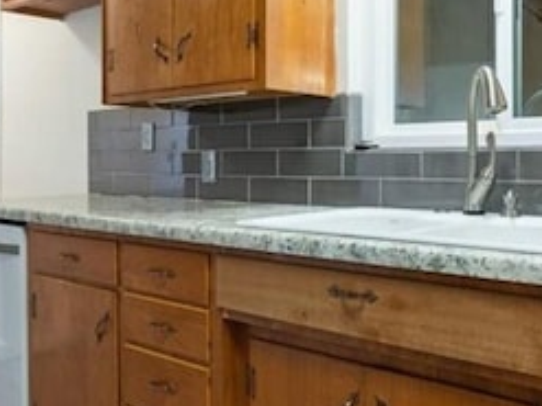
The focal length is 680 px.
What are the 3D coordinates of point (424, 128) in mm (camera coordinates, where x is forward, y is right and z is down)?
(2097, 487, -237)

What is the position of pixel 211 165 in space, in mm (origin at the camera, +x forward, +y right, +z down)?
(2693, -221, -152)

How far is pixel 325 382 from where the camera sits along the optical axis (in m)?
1.61

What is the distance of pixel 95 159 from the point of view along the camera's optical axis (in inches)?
131

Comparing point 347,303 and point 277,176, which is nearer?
point 347,303

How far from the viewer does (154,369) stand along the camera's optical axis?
2009mm

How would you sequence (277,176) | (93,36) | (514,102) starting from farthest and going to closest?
(93,36)
(277,176)
(514,102)

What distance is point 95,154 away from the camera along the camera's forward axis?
334 cm

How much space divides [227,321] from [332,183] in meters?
0.68

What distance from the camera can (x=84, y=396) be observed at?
2297 mm

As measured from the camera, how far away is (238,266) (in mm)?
1717

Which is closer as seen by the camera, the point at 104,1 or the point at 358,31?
the point at 358,31

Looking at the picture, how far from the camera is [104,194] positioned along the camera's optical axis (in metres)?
3.23

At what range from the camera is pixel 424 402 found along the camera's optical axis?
1.43m

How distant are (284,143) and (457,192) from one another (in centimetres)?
71

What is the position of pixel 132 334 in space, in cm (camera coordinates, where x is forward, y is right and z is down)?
(208, -39, 37)

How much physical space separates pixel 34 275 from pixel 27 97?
1.68 meters

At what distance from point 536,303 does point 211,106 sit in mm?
1758

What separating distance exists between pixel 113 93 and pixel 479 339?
1871mm

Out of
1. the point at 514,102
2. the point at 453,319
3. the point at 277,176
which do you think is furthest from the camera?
the point at 277,176

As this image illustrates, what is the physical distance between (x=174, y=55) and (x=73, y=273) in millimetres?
791

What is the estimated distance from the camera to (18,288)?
101 inches
